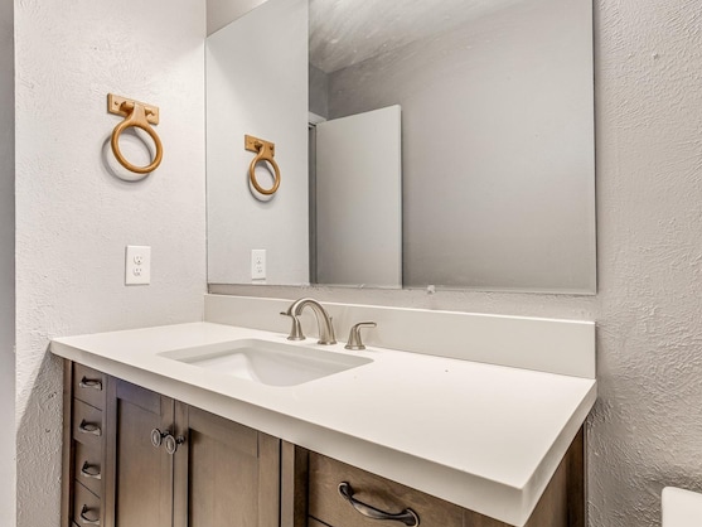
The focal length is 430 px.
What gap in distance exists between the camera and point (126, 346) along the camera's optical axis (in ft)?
3.35

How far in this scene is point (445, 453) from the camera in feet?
1.56

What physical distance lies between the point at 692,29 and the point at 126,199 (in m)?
1.38

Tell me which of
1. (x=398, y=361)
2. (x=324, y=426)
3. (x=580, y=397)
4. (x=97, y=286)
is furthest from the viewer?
(x=97, y=286)

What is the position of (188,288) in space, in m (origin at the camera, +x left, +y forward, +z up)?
(0.56, 1.45, -0.08)

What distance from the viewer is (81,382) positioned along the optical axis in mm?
1061

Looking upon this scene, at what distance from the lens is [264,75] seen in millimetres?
1443

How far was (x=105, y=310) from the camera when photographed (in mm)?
1223

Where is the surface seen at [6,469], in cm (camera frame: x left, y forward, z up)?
(91, 109, -55)

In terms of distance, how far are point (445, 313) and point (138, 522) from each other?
0.81 metres

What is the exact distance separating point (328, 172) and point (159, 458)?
85 centimetres

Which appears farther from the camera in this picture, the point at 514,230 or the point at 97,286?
the point at 97,286

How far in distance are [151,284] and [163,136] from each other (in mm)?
480

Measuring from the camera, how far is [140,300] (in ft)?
4.30

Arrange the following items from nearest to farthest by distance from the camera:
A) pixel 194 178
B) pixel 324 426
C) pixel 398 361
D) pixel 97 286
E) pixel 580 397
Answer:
pixel 324 426 < pixel 580 397 < pixel 398 361 < pixel 97 286 < pixel 194 178

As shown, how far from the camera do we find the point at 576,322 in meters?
0.83

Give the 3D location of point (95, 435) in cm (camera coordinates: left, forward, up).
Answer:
(63, 102, -42)

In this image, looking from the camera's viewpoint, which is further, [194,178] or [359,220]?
[194,178]

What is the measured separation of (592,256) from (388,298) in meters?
0.46

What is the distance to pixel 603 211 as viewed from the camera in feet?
2.73

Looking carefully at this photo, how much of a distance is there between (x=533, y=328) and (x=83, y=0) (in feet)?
4.77

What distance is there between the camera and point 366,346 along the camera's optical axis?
1.07 m
